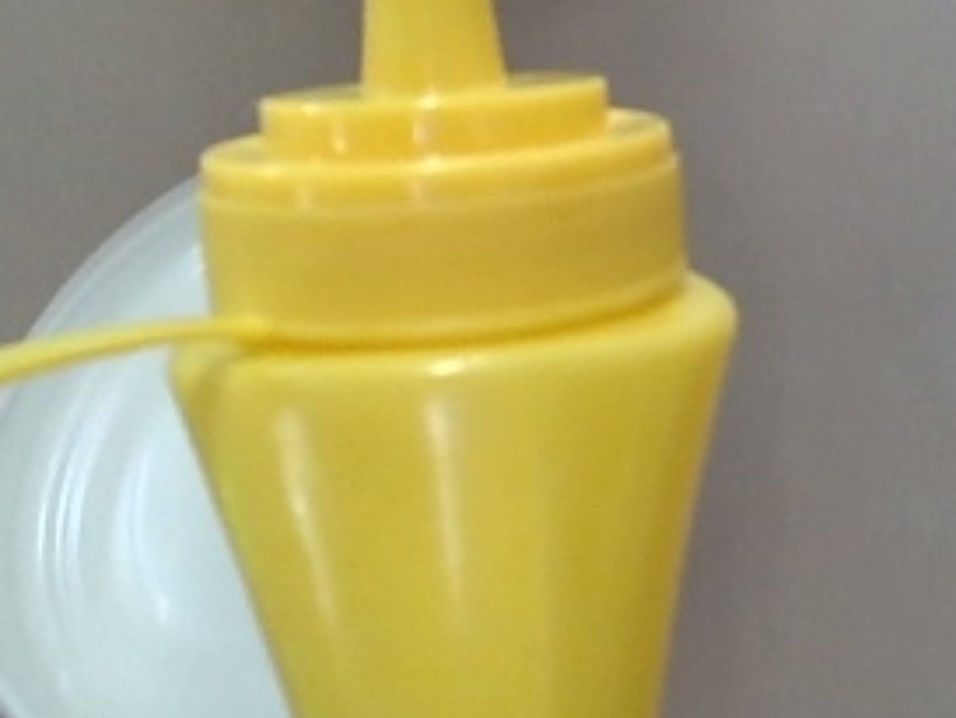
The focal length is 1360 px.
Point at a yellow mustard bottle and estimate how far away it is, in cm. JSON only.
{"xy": [449, 457], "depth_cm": 9.6}
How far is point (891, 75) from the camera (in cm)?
37.7
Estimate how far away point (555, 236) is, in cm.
10.0
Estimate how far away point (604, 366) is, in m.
0.099
